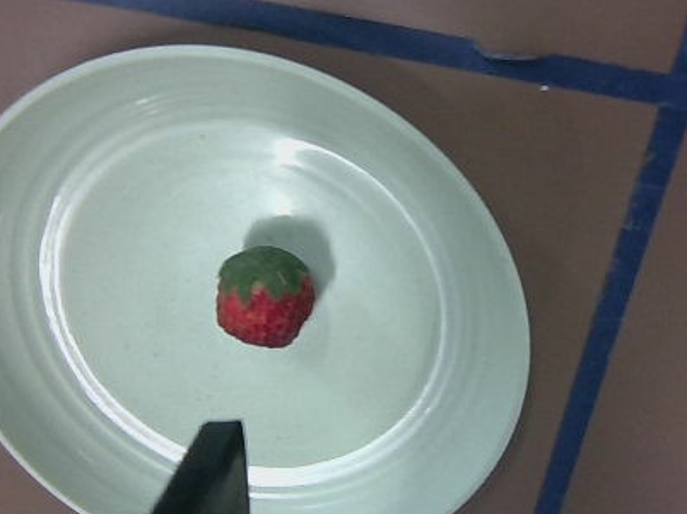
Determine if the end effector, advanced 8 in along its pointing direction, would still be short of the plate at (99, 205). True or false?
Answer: false
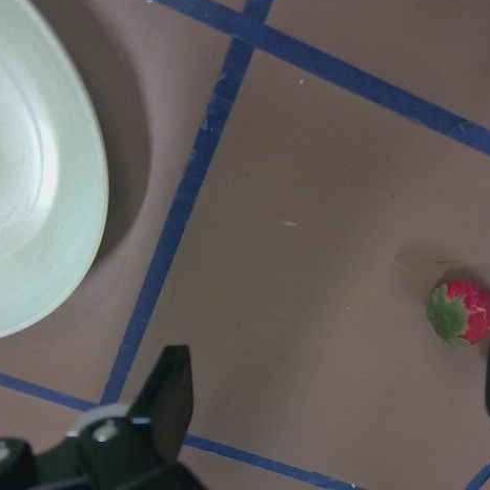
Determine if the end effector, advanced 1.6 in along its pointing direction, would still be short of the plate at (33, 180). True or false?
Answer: true
